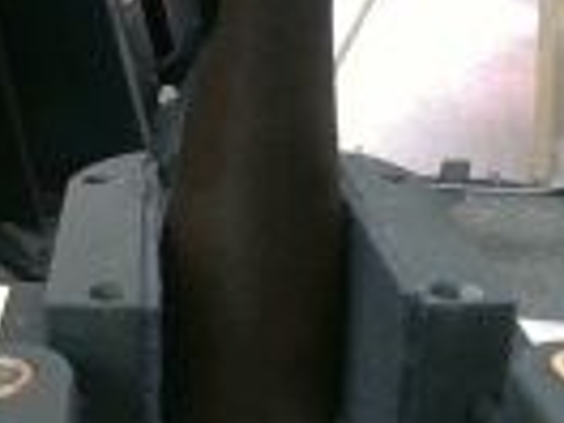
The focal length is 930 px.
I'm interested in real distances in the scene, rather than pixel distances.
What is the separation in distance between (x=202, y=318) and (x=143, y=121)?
1425 millimetres

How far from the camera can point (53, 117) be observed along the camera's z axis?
4.734ft

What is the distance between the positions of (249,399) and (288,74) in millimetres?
33

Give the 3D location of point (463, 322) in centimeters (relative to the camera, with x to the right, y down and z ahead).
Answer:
(1.5, 0.9, 8.0)

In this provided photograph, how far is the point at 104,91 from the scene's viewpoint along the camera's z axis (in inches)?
56.19

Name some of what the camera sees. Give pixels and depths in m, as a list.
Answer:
- long dark brown utensil handle (254,66): 0.092 m

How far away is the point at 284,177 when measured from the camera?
9.3 centimetres

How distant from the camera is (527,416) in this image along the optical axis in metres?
0.07

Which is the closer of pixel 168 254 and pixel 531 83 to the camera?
pixel 168 254

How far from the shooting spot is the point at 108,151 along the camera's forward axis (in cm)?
149.4

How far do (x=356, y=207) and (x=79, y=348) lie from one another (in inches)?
1.32

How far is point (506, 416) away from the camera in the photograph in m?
0.08

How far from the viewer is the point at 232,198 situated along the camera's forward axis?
9.2 centimetres

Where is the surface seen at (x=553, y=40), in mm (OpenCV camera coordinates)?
(388, -246, 1416)

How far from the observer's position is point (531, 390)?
0.08 m

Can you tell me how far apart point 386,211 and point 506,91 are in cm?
176.5

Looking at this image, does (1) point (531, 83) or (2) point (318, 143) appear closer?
(2) point (318, 143)
